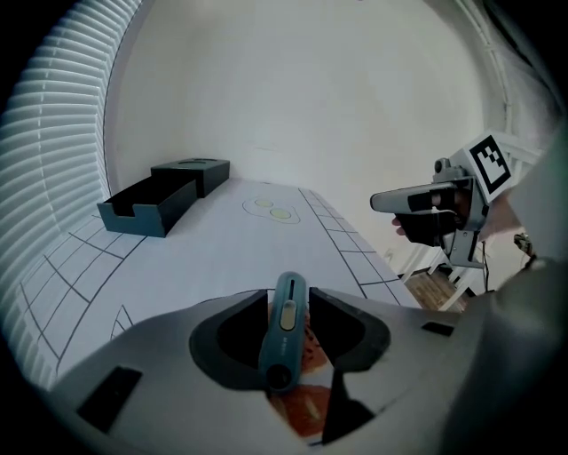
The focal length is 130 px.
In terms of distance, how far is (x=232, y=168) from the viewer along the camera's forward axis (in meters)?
0.463

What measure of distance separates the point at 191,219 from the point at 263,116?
0.423 meters

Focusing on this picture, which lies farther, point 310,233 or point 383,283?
point 310,233

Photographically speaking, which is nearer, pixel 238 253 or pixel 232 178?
pixel 238 253

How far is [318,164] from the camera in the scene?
494 mm

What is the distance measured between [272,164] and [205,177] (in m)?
0.276

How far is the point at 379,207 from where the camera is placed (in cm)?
15.6

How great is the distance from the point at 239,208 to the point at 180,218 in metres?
0.116

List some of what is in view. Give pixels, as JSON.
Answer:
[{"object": "dark open box", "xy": [143, 205]}]

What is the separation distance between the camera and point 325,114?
1.314ft

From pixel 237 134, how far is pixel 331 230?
44.9cm

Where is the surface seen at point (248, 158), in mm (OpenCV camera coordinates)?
(-132, -251, 455)

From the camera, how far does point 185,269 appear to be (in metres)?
0.123

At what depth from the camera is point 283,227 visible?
0.794 feet

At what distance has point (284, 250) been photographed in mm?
190

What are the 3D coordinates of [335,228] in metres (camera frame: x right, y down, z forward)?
(0.111, 0.005, 0.281)

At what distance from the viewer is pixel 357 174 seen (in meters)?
0.526

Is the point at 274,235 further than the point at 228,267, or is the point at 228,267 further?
the point at 274,235
